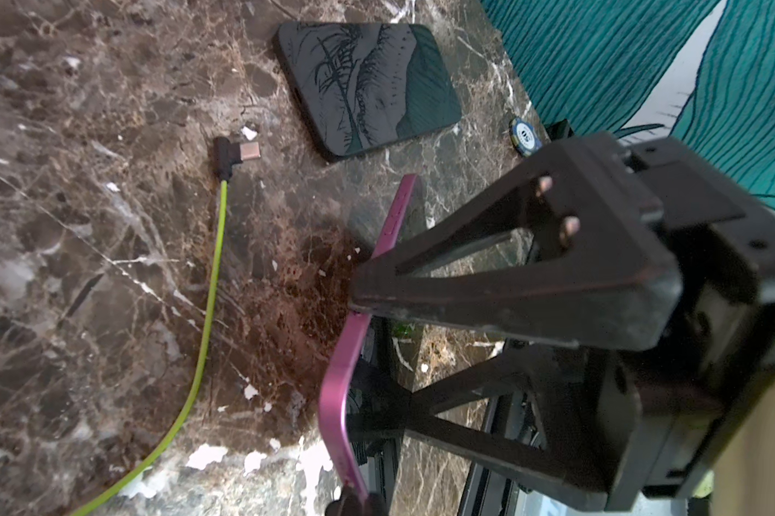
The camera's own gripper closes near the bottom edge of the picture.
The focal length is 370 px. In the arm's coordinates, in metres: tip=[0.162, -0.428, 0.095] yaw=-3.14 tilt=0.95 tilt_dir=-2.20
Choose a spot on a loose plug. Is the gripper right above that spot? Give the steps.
Loose plug: at (236, 152)
Where the gripper would land: (242, 471)
Error right in the image ≈ -0.018 m
Error up in the image ≈ 0.127 m
Image right, in the arm's axes = (cos(yaw), sin(yaw)) = (cos(-3.14), sin(-3.14)) = (-1.000, -0.002)
Image up, in the arm's axes = (-sin(yaw), cos(yaw)) = (0.002, -1.000)
Move = error right * image right + error up * image up = -0.018 * (-1.000, -0.002) + 0.127 * (0.002, -1.000) = (0.018, -0.127) m
Target = tip + move = (0.162, -0.428) + (0.018, -0.127) = (0.180, -0.555) m
Distance to move = sqrt(0.018^2 + (-0.127)^2) = 0.128 m
Lined up (within 0.02 m)? 0.128 >= 0.02, so no
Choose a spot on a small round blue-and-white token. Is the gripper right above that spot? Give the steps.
Small round blue-and-white token: at (525, 135)
Where the gripper would land: (242, 471)
Error right in the image ≈ 0.265 m
Error up in the image ≈ 0.272 m
Image right, in the arm's axes = (cos(yaw), sin(yaw)) = (cos(-3.14), sin(-3.14)) = (-1.000, -0.002)
Image up, in the arm's axes = (-sin(yaw), cos(yaw)) = (0.002, -1.000)
Move = error right * image right + error up * image up = 0.265 * (-1.000, -0.002) + 0.272 * (0.002, -1.000) = (-0.264, -0.273) m
Target = tip + move = (0.162, -0.428) + (-0.264, -0.273) = (-0.102, -0.701) m
Distance to move = sqrt((-0.264)^2 + (-0.273)^2) = 0.380 m
Lined up (within 0.02 m)? 0.380 >= 0.02, so no
